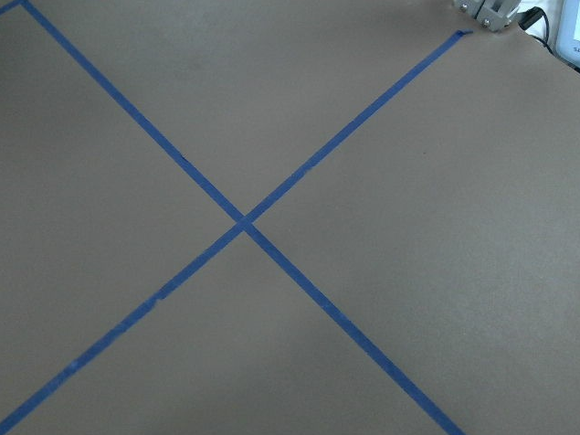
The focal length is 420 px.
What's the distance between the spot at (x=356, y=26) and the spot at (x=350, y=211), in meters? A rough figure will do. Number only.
0.24
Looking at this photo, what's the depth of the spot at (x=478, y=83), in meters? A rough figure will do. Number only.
0.47
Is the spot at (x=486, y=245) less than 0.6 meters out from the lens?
Yes.
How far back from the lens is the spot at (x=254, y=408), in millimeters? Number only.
338
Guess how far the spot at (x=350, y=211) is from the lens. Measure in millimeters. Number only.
407
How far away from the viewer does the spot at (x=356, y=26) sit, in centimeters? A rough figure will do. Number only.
50
